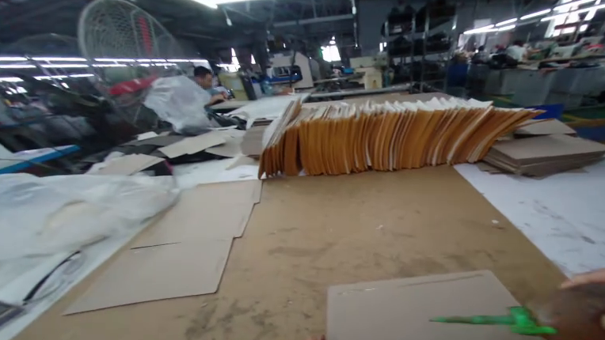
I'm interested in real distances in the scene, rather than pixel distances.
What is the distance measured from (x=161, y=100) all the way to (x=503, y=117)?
4.317 feet

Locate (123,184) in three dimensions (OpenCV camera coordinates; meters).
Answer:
(-0.419, 0.056, 0.685)

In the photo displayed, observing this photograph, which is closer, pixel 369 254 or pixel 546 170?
pixel 369 254

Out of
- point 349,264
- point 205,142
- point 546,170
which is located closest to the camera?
point 349,264

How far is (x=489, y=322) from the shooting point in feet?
0.478

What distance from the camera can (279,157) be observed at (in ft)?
2.398

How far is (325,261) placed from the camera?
1.229 ft

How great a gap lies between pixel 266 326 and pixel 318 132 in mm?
545

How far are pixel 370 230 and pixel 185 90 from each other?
1.273 metres

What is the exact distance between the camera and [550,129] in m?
0.676

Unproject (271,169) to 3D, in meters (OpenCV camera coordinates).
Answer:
(-0.085, 0.004, 0.763)

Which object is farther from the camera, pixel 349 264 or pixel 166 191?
pixel 166 191

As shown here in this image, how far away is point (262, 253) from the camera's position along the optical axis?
428 millimetres

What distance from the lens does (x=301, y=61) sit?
4080mm

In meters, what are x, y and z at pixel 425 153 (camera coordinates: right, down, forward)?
(0.334, -0.061, 0.651)

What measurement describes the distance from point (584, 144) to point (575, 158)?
10.8cm

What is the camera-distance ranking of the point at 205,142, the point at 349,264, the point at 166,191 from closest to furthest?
the point at 349,264 → the point at 166,191 → the point at 205,142

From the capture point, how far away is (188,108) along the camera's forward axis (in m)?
1.358

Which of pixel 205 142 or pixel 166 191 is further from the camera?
pixel 205 142

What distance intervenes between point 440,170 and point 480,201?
196 millimetres

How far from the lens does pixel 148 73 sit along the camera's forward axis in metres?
1.689

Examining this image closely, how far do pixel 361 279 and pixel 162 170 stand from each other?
2.875 feet

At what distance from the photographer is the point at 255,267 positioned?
394 millimetres
